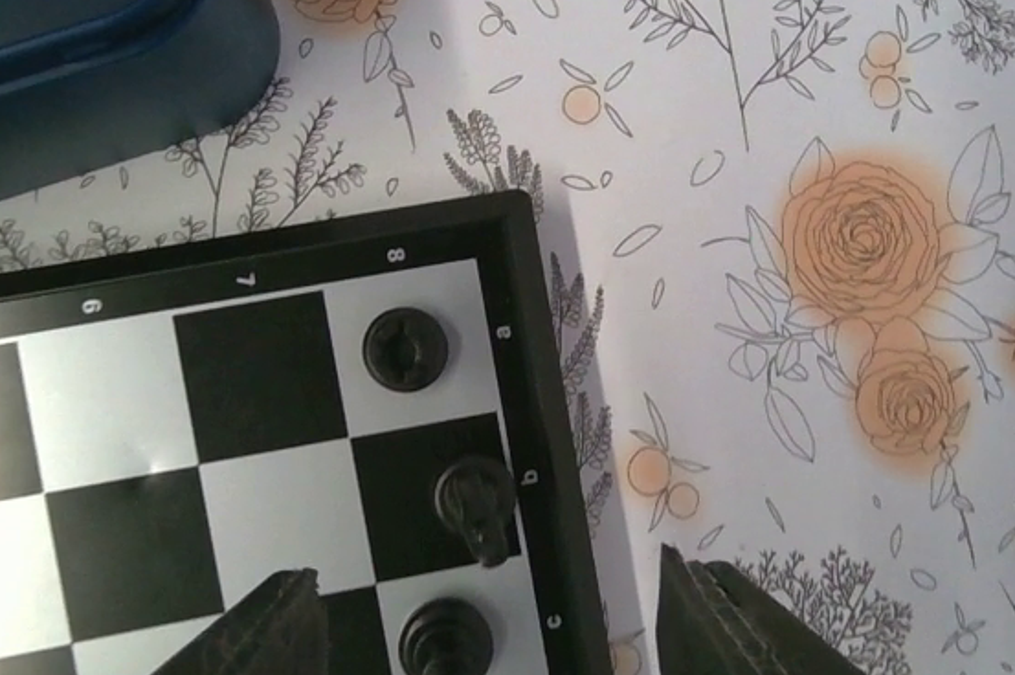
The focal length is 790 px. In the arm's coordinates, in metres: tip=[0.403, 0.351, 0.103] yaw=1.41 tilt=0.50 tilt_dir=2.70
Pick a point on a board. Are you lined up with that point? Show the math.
Board: at (33, 453)
Where the gripper would land: (466, 511)
Offset right in the picture ≈ -0.088 m
Offset up in the picture ≈ 0.012 m
Picture right, in the arm's axes = (cos(yaw), sin(yaw)) = (cos(1.41), sin(1.41)) = (0.160, 0.987)
Picture up, in the arm's axes = (-sin(yaw), cos(yaw)) = (-0.987, 0.160)
Move = offset right × picture right + offset up × picture up = -0.088 × (0.160, 0.987) + 0.012 × (-0.987, 0.160) = (-0.026, -0.085) m
Goal = tip + move = (0.403, 0.351) + (-0.026, -0.085) = (0.377, 0.266) m
Distance to move = √((-0.026)² + (-0.085)²) = 0.089 m
Lined up (within 0.02 m)? 0.089 ≥ 0.02, so no
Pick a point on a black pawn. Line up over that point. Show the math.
Black pawn: at (443, 641)
Where the gripper would land: (466, 511)
Offset right in the picture ≈ -0.005 m
Offset up in the picture ≈ -0.027 m
Picture right, in the arm's axes = (cos(yaw), sin(yaw)) = (cos(1.41), sin(1.41)) = (0.160, 0.987)
Picture up, in the arm's axes = (-sin(yaw), cos(yaw)) = (-0.987, 0.160)
Move = offset right × picture right + offset up × picture up = -0.005 × (0.160, 0.987) + (-0.027) × (-0.987, 0.160) = (0.026, -0.009) m
Goal = tip + move = (0.403, 0.351) + (0.026, -0.009) = (0.429, 0.342) m
Distance to move = √(0.026² + (-0.009)²) = 0.028 m
Lined up before the move (within 0.02 m)? 0.028 ≥ 0.02, so no
